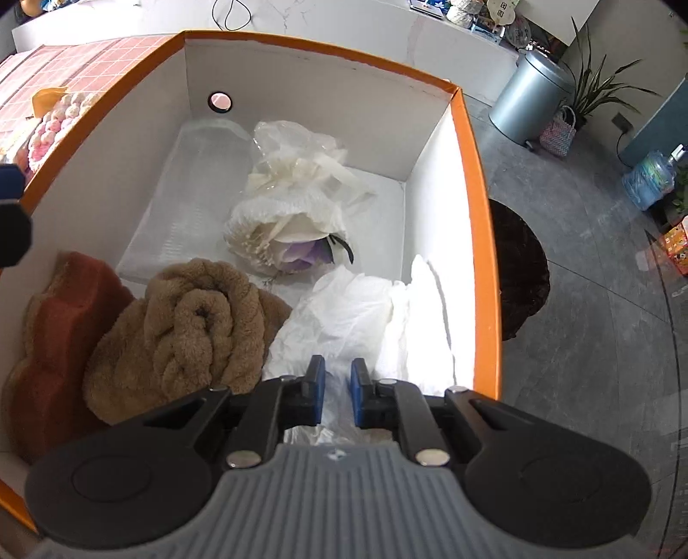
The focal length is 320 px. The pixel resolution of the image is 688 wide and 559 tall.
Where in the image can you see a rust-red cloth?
(60, 340)

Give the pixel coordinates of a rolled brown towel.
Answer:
(189, 327)

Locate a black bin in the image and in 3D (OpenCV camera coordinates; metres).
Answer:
(520,267), at (0.377, -0.048, 0.595)

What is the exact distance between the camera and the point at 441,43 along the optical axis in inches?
40.84

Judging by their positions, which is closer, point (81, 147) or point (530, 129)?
point (81, 147)

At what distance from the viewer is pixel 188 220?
0.234m

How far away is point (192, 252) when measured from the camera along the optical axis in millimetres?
225

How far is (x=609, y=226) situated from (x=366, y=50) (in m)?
1.419

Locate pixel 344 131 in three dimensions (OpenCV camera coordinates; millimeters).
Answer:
(4, -132, 246)

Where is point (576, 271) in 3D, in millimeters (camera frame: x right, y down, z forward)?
(865, -67, 944)

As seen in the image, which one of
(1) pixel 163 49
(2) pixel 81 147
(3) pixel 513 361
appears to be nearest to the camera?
(2) pixel 81 147

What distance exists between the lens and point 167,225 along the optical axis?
0.745 feet

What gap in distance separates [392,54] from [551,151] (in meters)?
0.890

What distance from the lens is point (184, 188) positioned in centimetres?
24.0

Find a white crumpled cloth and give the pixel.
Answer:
(357, 314)

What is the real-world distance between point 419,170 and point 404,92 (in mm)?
69

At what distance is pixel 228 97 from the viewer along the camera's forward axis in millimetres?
223

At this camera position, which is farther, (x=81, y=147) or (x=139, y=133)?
(x=139, y=133)

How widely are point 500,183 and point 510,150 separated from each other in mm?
282

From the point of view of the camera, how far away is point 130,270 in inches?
8.09

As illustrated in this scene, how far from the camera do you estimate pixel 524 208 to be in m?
0.998
